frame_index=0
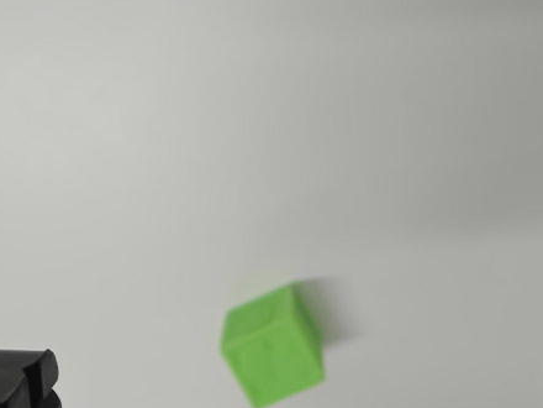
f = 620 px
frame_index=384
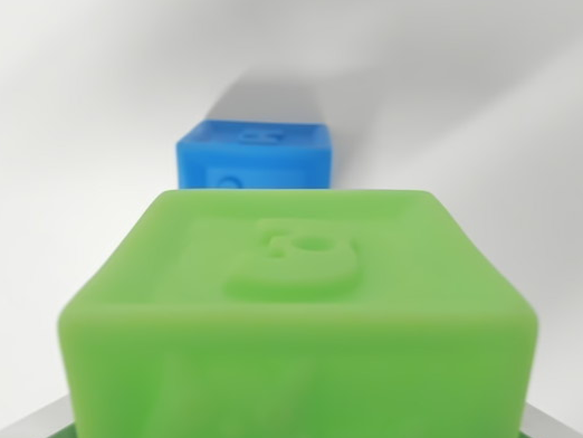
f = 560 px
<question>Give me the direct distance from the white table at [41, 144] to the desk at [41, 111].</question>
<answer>14 mm</answer>
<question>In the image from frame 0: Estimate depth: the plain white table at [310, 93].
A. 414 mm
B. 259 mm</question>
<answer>A. 414 mm</answer>
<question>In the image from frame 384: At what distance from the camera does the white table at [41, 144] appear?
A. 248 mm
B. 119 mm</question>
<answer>A. 248 mm</answer>
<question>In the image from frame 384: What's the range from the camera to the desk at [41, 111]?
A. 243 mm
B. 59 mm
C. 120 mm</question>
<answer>A. 243 mm</answer>
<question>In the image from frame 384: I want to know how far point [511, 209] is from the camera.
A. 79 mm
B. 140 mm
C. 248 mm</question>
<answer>C. 248 mm</answer>
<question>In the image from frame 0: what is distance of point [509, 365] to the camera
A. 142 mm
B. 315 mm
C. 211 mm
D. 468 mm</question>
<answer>D. 468 mm</answer>
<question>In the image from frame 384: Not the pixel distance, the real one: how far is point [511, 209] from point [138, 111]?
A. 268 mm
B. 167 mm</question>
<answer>B. 167 mm</answer>
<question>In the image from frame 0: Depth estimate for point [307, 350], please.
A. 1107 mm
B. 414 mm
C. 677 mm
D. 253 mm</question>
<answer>B. 414 mm</answer>
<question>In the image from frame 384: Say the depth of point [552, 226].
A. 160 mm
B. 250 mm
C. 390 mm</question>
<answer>B. 250 mm</answer>
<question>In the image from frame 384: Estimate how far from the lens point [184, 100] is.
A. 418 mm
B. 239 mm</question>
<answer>B. 239 mm</answer>
